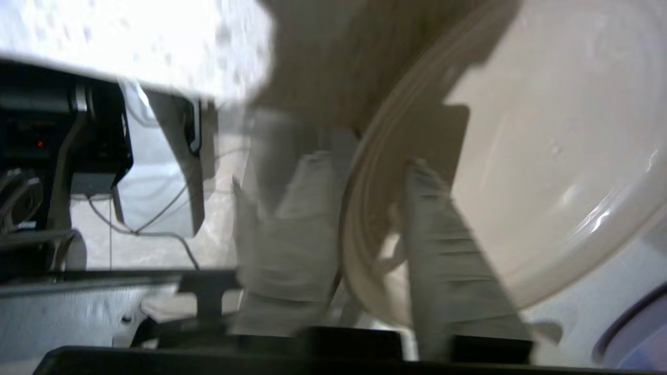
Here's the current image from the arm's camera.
Has the point at (614, 279) got more than 0.69 meters of space between it and the camera? -> no
Has the point at (604, 338) got more than 0.5 meters of space between it and the camera? -> no
Has the point at (373, 89) got more than 0.3 meters of space between it and the camera? -> no
Has the point at (181, 29) got more than 0.2 meters of space between it and the camera? -> no
Has the point at (375, 29) got more than 0.06 meters of space between it and the camera? -> yes
Has the point at (370, 29) got more than 0.3 meters of space between it and the camera? -> no
What's the z-distance of the point at (98, 154) from the camera? -> 0.70 meters
